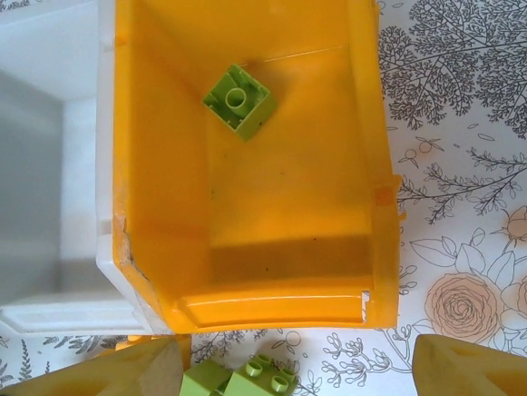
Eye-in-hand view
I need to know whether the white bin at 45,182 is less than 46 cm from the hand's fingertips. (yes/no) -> Yes.
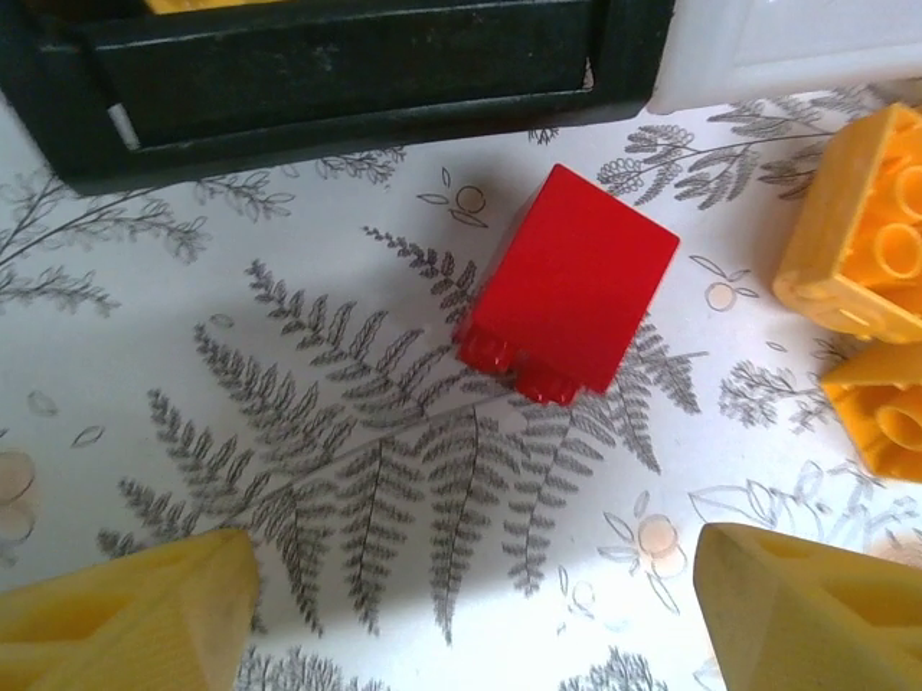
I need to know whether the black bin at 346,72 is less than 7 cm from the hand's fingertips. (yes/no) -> No.
